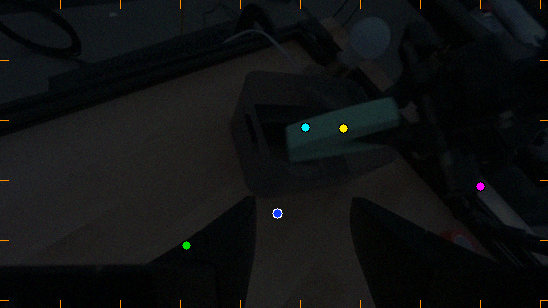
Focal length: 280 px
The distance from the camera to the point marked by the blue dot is 13.5 inches.
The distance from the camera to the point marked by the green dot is 2.7 inches.
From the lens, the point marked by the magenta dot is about 9.5 inches away.
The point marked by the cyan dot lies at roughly 11.6 inches from the camera.
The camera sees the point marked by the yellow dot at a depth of 11.1 inches.
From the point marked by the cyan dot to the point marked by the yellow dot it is 1.6 inches.
